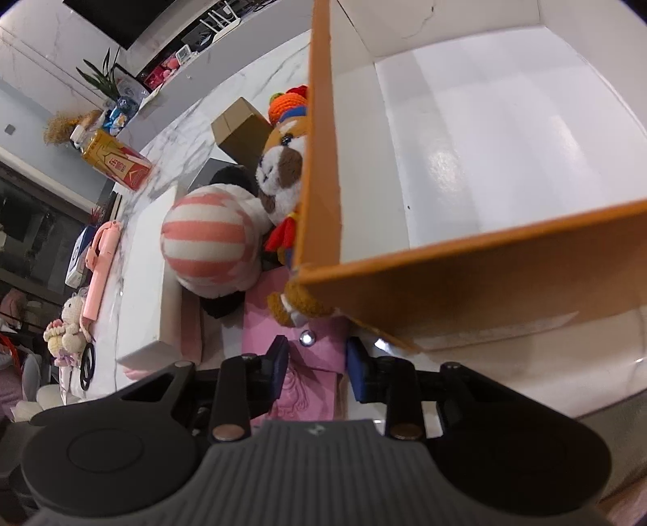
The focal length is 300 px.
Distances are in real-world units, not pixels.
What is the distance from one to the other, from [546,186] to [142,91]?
1.619m

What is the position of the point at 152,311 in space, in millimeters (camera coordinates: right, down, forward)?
(-103, 21, 157)

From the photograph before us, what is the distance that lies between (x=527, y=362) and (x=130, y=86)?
1.686 meters

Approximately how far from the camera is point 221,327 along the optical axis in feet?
0.685

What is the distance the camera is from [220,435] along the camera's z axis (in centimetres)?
5.4

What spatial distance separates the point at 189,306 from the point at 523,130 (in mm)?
262

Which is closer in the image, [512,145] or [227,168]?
[512,145]

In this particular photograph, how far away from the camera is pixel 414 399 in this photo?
7.1 centimetres

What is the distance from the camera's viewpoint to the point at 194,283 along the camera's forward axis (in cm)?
15.1

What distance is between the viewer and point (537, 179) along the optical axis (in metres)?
0.143

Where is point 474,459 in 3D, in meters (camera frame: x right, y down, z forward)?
(0.028, 0.035, 0.045)

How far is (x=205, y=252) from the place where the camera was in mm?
144

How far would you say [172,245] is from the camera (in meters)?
0.140

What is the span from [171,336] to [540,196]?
230mm

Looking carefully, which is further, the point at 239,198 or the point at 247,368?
the point at 239,198

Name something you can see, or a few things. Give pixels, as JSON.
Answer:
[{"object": "orange box", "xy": [485, 275]}]

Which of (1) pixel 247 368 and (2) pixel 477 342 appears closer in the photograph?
(1) pixel 247 368

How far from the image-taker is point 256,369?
97 millimetres
